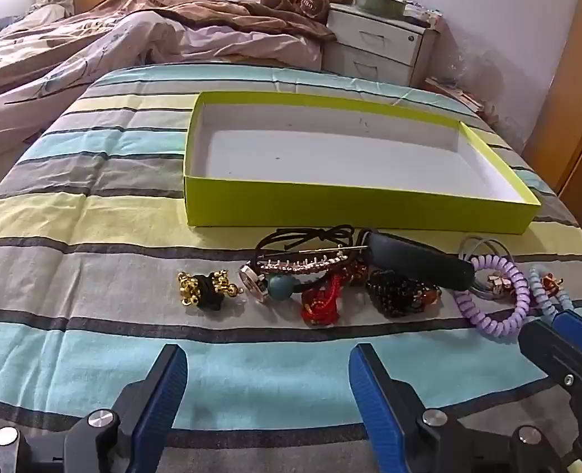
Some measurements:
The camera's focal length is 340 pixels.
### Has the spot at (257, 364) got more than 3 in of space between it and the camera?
yes

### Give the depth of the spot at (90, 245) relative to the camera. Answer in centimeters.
17.4

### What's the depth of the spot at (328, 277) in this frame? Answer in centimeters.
16.4

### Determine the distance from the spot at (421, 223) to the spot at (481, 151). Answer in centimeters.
15.7

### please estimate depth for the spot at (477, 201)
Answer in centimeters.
21.5

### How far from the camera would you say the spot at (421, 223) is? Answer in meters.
0.225

